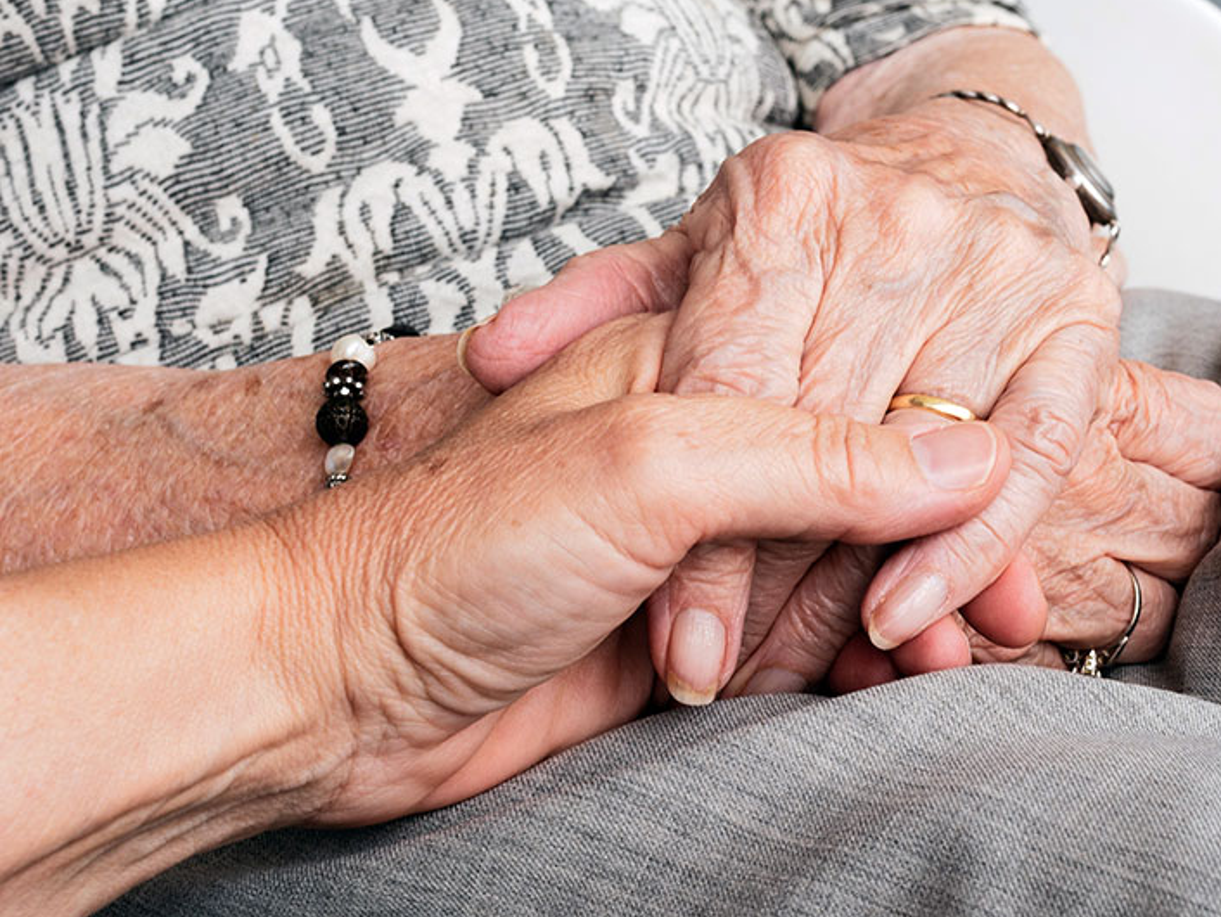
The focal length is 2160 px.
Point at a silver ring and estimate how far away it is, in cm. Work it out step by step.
Pixel: (1111, 653)
Opposite edges: (1080, 673), (1142, 589)
Span in pixels = √((1142 - 1080)² + (673 - 589)²) = 104 px
True span ≈ 1.9 cm
Distance from the camera = focal length × true span / span in pixels = 2160 × 1.9 / 104 = 39.5 cm
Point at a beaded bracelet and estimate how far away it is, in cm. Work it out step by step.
Pixel: (348, 398)
Opposite edges: (326, 483), (369, 333)
Span in pixels = √((369 - 326)² + (483 - 333)²) = 156 px
True span ≈ 2.6 cm
Distance from the camera = focal length × true span / span in pixels = 2160 × 2.6 / 156 = 36.0 cm
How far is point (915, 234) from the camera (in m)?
0.371
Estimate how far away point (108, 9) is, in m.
0.384
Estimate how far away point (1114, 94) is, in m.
0.550
